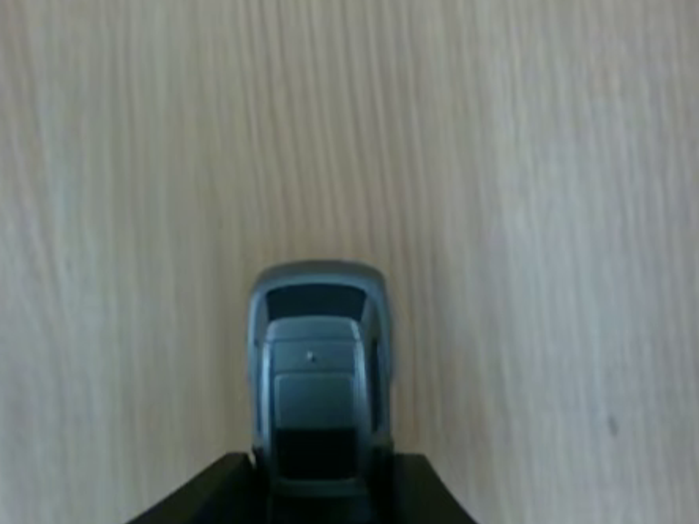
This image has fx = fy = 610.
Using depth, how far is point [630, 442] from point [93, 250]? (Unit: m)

Just about 0.130 m.

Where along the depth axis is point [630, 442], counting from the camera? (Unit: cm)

I'd estimate 13.8 cm.

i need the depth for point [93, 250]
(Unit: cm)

I'd say 13.7 cm.

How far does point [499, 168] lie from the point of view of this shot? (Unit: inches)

Depth: 5.4 in.

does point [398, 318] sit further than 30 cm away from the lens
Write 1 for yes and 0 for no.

0

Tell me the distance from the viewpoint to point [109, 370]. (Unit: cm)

I'd estimate 13.7 cm.

